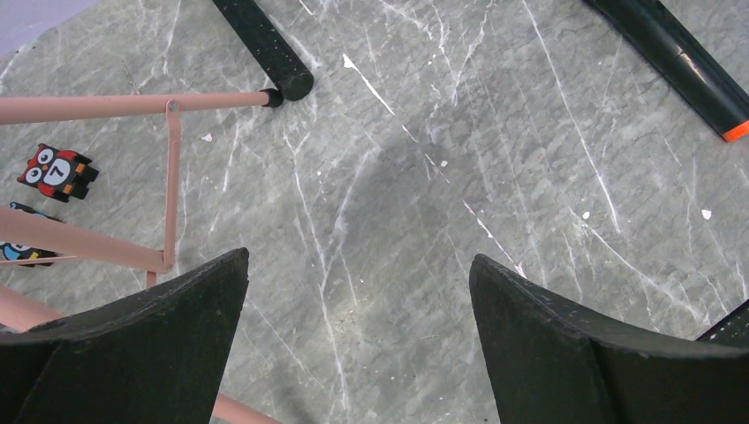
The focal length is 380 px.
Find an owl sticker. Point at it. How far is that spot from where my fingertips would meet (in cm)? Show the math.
Where the fingertips would meet: pixel (357, 259), depth ≈ 14.9 cm
Owl sticker: pixel (58, 172), depth ≈ 40.5 cm
Forward = object depth − fingertip depth = 40.5 − 14.9 = 25.6 cm
Right of the fingertips ≈ -33.2 cm
Down from the fingertips ≈ -6.2 cm
Distance = √(forward² + right² + down²) = √(25.6² + (-33.2)² + (-6.2)²) = 42.4 cm
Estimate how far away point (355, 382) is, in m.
0.337
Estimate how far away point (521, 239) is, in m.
0.358
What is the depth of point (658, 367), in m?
0.051
